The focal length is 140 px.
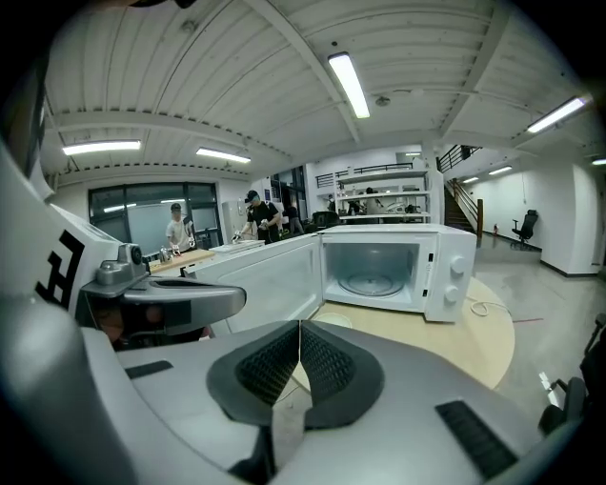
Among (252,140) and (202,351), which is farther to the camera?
(252,140)

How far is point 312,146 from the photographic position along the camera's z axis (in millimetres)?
3380

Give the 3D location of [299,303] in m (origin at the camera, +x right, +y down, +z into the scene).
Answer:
(-0.010, 0.178, 0.400)

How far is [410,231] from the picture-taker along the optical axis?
0.33m

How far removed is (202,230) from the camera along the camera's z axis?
398.8 centimetres

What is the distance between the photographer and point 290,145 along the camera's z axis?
323.6 cm

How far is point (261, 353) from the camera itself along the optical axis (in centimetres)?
6.0

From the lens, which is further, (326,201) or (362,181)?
(326,201)

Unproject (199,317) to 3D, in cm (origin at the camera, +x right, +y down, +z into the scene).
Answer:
(-7.2, 5.2, 8.0)

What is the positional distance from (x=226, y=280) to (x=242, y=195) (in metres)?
5.31

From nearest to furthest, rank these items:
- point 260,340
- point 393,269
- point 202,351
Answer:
1. point 202,351
2. point 260,340
3. point 393,269

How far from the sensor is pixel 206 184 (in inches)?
157.76

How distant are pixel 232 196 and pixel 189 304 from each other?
5.22m

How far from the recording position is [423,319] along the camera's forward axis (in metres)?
0.32

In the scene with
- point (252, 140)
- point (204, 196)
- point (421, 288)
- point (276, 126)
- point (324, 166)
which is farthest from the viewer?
point (324, 166)

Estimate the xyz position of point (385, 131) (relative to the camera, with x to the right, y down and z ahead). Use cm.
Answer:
(181.8, -248.4, 252.2)

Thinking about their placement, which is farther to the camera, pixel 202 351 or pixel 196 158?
pixel 196 158

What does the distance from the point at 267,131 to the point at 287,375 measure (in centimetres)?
348.7

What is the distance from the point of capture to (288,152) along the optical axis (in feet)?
12.04

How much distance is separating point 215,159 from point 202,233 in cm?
225.3

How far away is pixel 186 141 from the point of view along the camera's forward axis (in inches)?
81.91

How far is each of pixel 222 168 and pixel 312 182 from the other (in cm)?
336.5

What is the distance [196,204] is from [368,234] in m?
4.98
